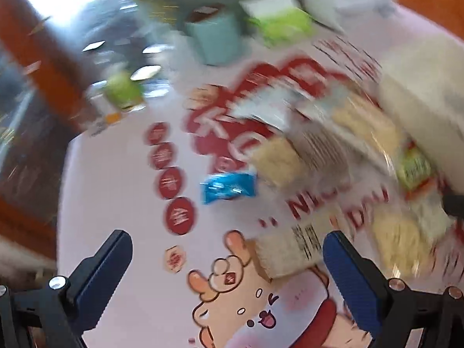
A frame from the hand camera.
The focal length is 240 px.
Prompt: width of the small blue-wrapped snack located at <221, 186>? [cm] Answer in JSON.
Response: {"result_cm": 3.7}

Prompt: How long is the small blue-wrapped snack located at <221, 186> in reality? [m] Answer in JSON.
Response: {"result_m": 0.079}

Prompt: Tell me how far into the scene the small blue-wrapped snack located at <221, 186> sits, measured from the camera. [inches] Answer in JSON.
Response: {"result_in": 13.3}

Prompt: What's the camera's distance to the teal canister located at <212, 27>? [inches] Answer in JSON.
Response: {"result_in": 17.9}

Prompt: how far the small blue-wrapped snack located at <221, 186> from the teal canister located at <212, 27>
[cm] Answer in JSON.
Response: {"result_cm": 34.8}

